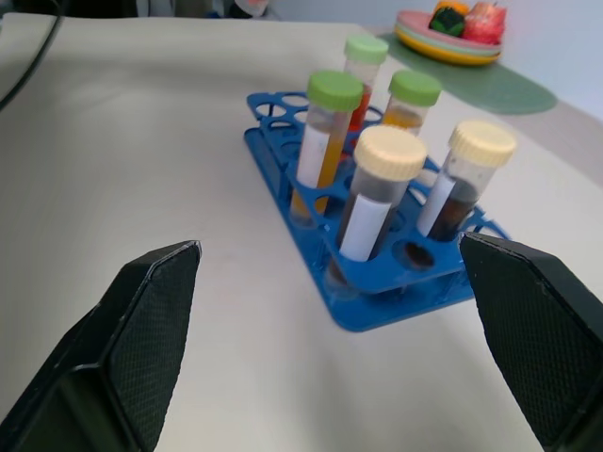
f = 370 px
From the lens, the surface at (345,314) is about 241 millimeters away.
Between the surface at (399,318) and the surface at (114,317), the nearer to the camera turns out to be the surface at (114,317).
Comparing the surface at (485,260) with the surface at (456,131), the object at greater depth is the surface at (456,131).
